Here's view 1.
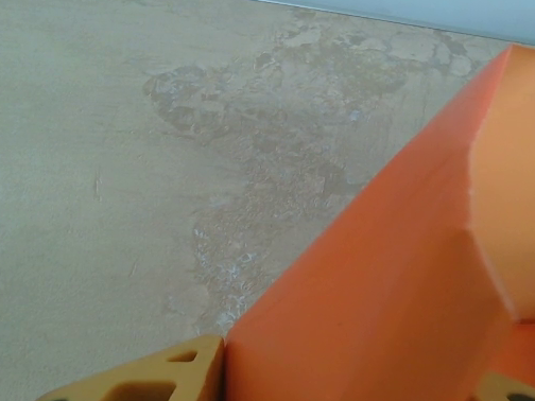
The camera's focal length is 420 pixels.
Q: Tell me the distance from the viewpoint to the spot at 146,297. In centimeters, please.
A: About 24.1 cm.
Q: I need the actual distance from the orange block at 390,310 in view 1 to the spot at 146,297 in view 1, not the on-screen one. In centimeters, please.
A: About 21.1 cm.
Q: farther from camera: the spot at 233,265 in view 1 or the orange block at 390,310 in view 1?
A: The spot at 233,265 in view 1.
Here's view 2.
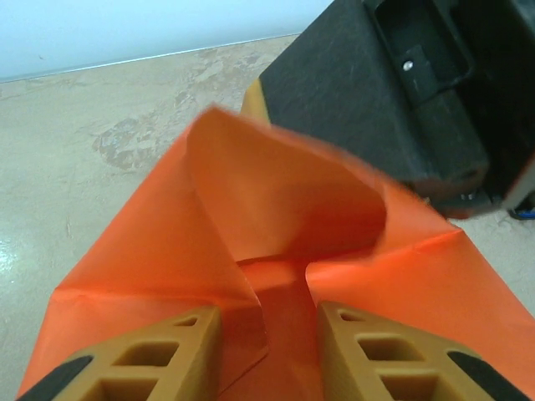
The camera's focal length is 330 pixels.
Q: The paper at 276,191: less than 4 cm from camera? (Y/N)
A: N.
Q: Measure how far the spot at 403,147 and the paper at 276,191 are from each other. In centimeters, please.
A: About 3.2 cm.
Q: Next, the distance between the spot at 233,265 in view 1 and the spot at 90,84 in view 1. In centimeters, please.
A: About 18.4 cm.
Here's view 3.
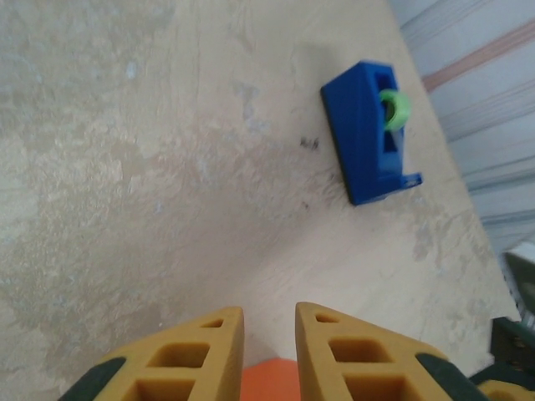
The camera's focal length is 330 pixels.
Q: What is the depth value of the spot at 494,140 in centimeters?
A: About 58.1 cm.
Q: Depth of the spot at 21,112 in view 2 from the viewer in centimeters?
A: About 37.2 cm.
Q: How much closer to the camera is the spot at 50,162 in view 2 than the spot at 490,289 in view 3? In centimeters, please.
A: 20.9 cm.
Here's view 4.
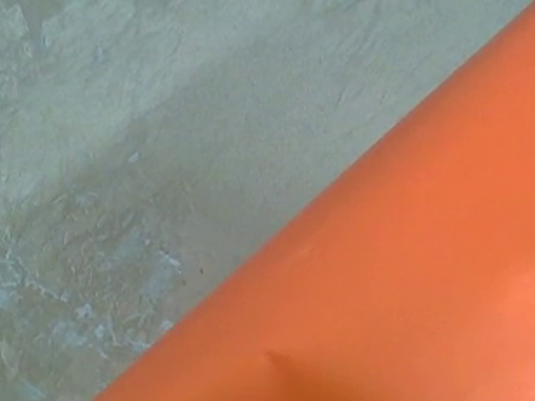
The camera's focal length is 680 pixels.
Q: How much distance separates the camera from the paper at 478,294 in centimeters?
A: About 9.6 cm.
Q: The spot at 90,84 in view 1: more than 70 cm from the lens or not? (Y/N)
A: N.
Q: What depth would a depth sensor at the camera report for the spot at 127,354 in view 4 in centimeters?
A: About 24.8 cm.
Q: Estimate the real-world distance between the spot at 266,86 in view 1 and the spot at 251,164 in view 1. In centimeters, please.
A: About 8.9 cm.
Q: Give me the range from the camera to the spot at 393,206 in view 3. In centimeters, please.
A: About 43.5 cm.
